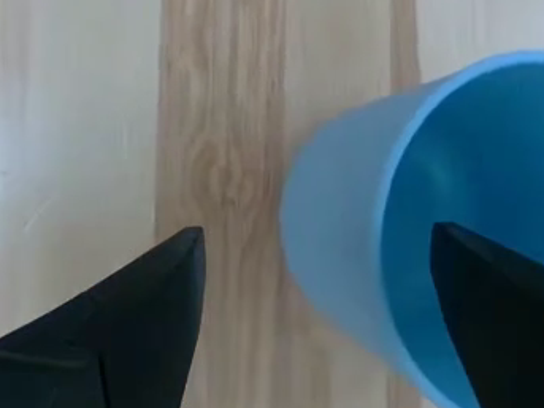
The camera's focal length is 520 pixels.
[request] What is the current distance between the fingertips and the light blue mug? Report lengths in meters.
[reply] 0.088m
